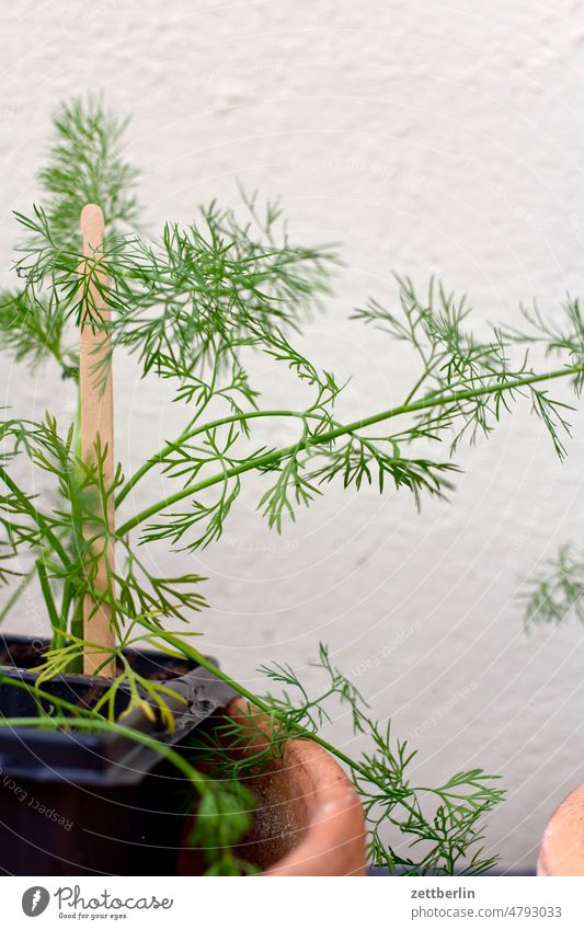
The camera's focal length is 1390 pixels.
What is the direct line distance between the wooden support stick near (x=99, y=427) and the thin green stem near (x=344, y=431)? -> 2.6 inches.
